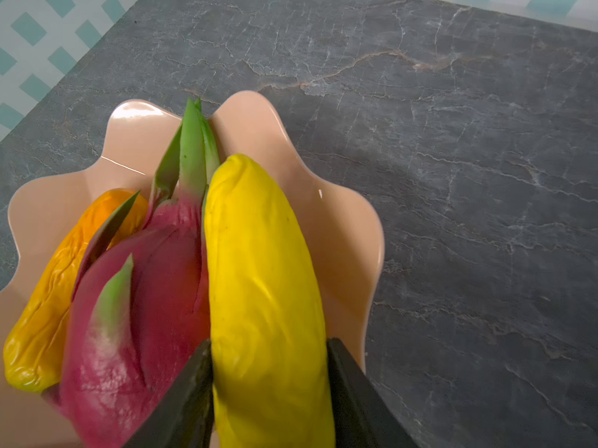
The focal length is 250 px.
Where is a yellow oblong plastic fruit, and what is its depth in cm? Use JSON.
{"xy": [271, 388], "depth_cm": 7.3}
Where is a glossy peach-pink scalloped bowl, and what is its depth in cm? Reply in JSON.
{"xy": [339, 220], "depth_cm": 12.1}
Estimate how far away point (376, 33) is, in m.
0.235
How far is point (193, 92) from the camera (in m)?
0.275
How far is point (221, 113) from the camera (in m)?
0.165
